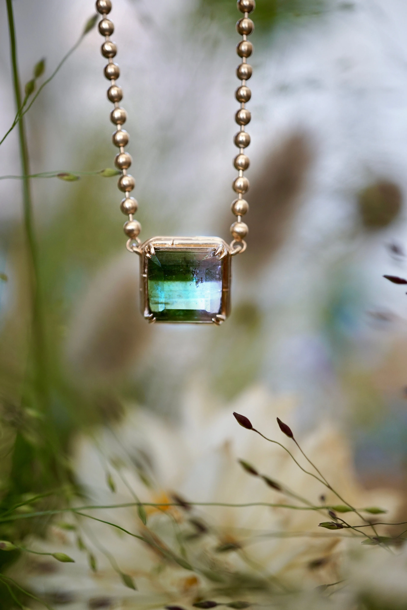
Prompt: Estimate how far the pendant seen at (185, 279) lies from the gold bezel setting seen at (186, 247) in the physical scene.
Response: 0.4 centimeters

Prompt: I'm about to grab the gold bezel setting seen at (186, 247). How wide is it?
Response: 1.2 centimeters

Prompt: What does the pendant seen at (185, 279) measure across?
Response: 1.2 centimeters

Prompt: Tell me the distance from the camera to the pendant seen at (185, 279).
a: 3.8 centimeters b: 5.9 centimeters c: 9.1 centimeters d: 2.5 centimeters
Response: c

